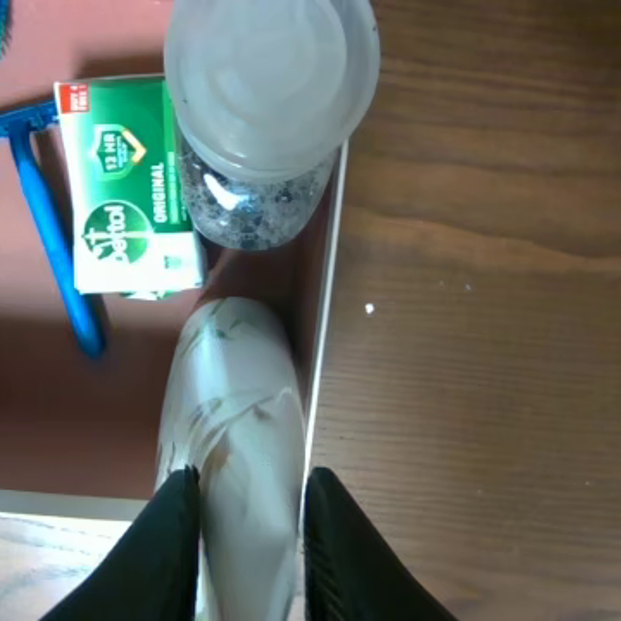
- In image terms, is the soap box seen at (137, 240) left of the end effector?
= Yep.
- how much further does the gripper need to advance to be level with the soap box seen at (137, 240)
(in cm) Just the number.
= 15.2
